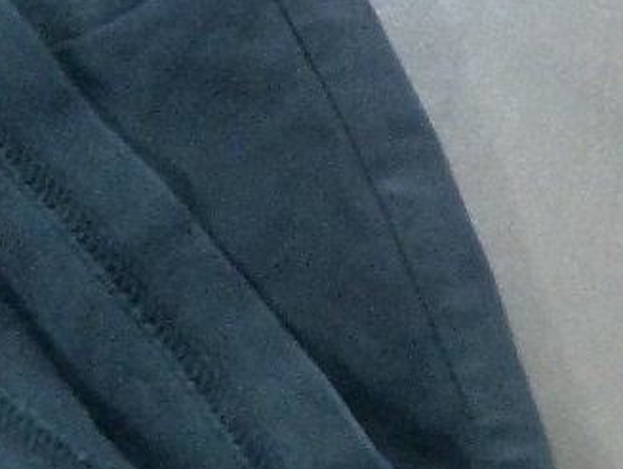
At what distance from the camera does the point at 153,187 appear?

6.9 in

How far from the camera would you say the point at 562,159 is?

6.4 in

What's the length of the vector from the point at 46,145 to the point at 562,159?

3.9 in

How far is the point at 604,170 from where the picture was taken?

6.3 in

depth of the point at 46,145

7.0 in

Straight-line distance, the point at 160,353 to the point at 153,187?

1.3 in

